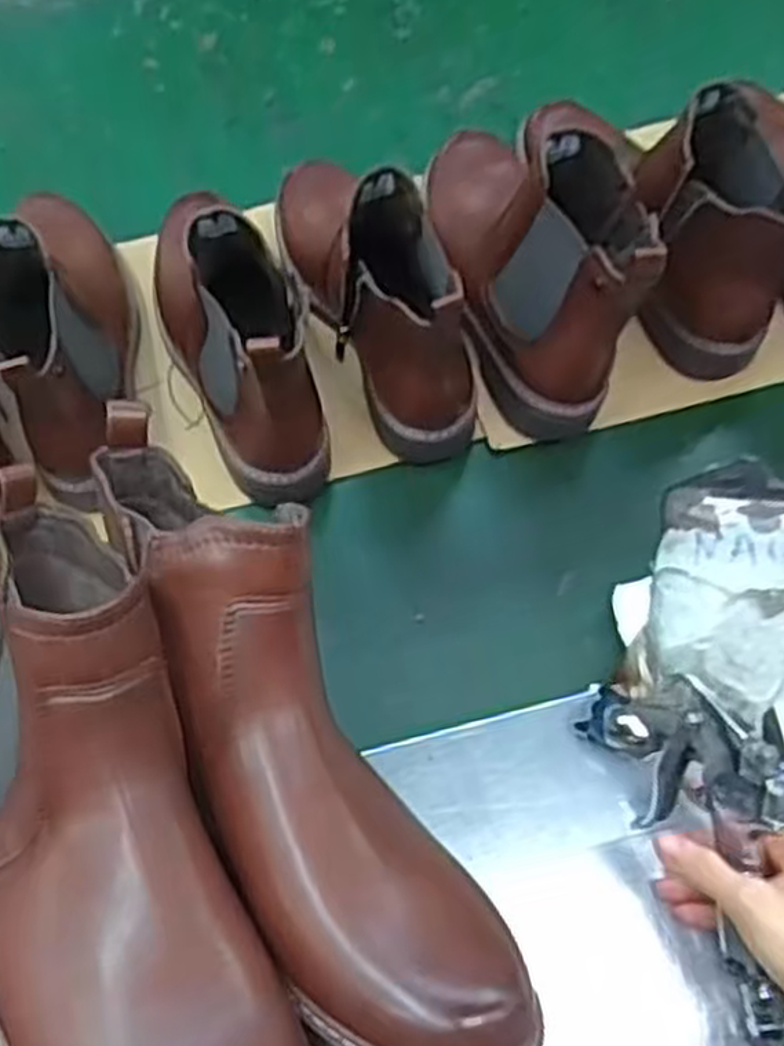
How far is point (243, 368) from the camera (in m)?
0.648
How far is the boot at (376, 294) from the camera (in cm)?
69.2
